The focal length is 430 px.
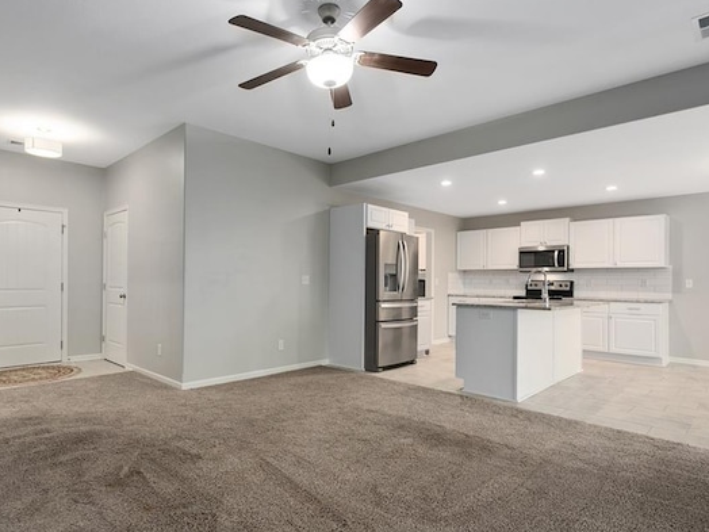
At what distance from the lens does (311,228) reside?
5745 mm

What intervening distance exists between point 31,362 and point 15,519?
4.32 m

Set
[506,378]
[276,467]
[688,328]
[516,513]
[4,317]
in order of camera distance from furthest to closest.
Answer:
[688,328]
[4,317]
[506,378]
[276,467]
[516,513]

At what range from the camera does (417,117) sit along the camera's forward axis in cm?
430

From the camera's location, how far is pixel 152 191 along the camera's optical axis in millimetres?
5001

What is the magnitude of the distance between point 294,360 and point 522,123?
3.71m

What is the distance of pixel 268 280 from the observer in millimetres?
5183

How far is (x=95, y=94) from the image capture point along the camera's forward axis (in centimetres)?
371

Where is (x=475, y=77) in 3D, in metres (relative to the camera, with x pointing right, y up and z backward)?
(0.95, 1.49, -3.48)

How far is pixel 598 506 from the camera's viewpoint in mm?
2270

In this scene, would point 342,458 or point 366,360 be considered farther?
point 366,360

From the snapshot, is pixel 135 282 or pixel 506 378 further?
pixel 135 282

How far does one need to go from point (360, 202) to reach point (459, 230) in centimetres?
305

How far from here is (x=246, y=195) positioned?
498 cm

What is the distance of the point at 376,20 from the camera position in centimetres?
221

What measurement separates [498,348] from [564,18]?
2802mm

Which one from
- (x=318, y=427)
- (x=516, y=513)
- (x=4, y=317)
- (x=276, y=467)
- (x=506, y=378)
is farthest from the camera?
(x=4, y=317)

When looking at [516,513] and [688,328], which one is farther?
[688,328]

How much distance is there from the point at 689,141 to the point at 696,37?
1520 mm

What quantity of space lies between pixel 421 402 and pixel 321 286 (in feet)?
7.54

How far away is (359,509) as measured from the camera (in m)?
2.15

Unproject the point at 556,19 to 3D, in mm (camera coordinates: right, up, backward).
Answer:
(1239, 1513, -2738)

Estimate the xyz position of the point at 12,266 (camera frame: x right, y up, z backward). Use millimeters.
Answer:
(-4382, -3, -5318)
